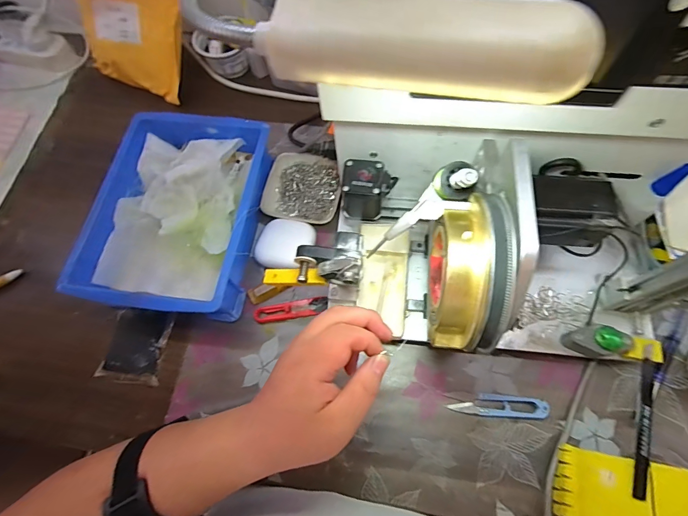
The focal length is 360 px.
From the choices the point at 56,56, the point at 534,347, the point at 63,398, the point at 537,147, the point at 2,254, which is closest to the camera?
the point at 537,147

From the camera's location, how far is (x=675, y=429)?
359 mm

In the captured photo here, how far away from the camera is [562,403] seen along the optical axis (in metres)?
0.38

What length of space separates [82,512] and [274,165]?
1.288 ft

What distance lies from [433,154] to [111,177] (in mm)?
369

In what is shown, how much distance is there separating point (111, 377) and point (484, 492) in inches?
16.44

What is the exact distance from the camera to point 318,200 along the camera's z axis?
0.48 metres

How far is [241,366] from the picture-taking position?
0.42 meters

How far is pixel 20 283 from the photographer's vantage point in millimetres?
491

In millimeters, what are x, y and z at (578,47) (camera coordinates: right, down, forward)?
(54, -49, 83)

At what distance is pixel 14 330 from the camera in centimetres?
47.6

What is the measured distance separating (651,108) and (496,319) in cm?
18.9

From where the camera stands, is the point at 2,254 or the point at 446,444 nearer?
the point at 446,444

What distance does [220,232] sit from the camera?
0.44m

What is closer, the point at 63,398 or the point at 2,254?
the point at 63,398

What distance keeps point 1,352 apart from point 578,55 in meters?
0.63

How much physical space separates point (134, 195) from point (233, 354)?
0.24m

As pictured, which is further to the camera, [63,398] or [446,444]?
[63,398]

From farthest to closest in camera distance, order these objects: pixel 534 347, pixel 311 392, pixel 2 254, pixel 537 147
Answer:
pixel 2 254 > pixel 534 347 > pixel 537 147 > pixel 311 392

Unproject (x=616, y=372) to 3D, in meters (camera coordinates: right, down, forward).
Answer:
(0.292, 0.123, 0.386)

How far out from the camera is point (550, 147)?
0.35m

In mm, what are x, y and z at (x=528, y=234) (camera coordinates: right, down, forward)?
(118, -15, 230)

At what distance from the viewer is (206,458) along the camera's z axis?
0.862 feet
